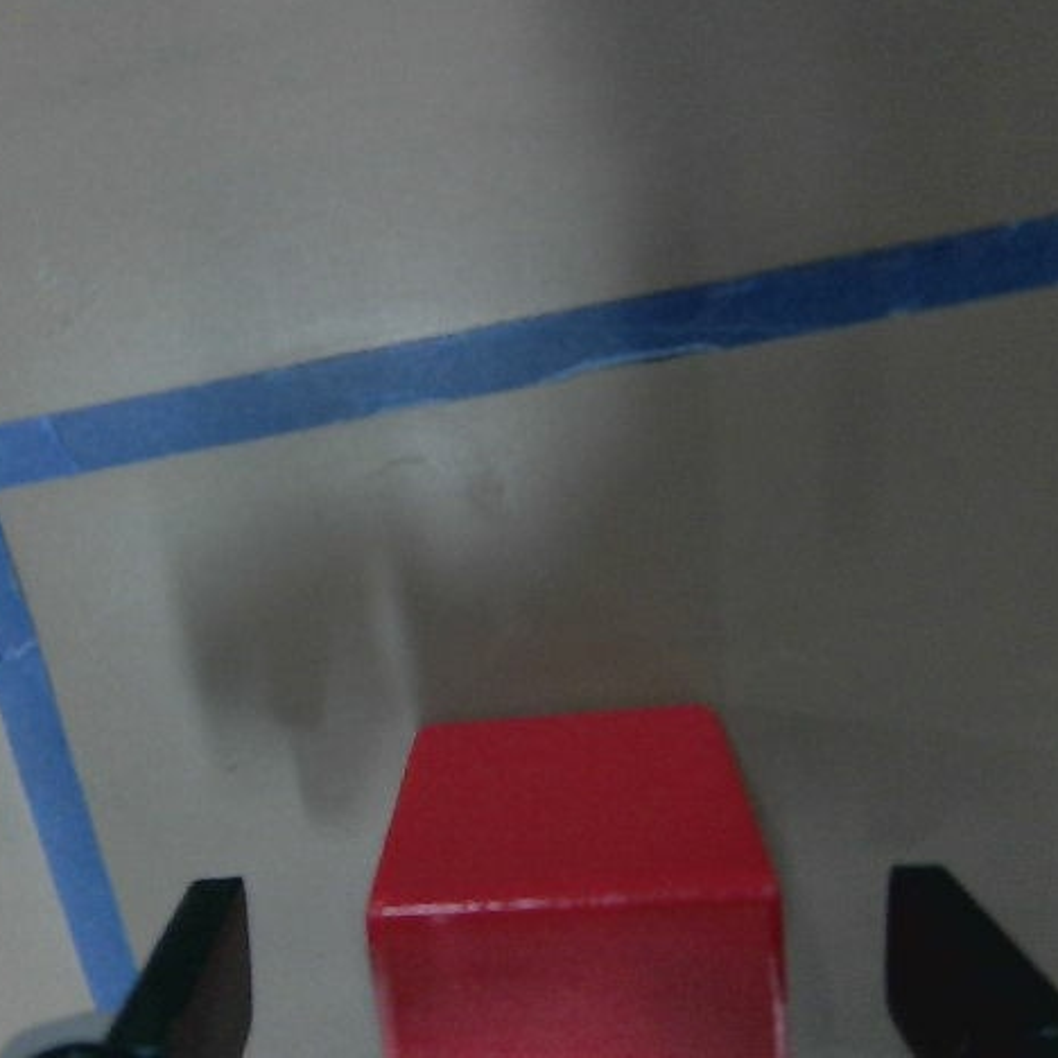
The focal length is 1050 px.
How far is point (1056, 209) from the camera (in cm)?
14.6
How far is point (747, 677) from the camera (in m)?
0.17
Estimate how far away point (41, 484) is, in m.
0.16
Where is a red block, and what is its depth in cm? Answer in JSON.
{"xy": [575, 894], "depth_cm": 12.5}
